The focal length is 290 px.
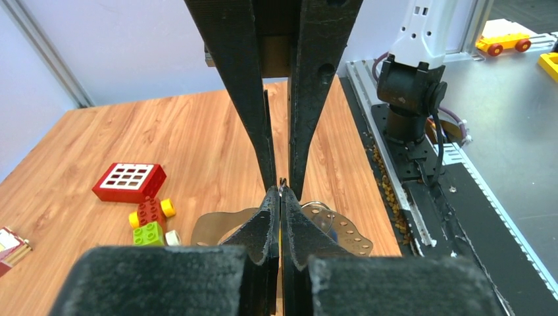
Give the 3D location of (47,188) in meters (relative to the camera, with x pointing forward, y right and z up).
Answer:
(0.526, -0.444, -0.053)

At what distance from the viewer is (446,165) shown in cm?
44.4

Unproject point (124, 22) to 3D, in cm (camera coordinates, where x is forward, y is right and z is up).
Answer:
(65.2, -37.1, 31.9)

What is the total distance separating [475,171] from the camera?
1.412ft

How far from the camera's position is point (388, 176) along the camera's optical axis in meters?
0.46

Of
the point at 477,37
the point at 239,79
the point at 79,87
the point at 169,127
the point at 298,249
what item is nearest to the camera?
the point at 298,249

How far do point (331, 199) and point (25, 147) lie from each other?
2.208ft

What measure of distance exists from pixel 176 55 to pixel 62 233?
468 mm

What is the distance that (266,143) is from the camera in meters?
0.14

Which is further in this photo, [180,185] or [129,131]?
[129,131]

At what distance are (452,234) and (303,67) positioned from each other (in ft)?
1.15

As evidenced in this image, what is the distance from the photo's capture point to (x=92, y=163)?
1.844 ft

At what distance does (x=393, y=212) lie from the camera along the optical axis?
0.42 metres

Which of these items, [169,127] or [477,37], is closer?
[169,127]

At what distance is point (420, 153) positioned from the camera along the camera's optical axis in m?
0.46

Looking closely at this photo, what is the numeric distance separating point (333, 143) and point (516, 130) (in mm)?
313

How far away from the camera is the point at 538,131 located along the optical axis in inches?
18.73
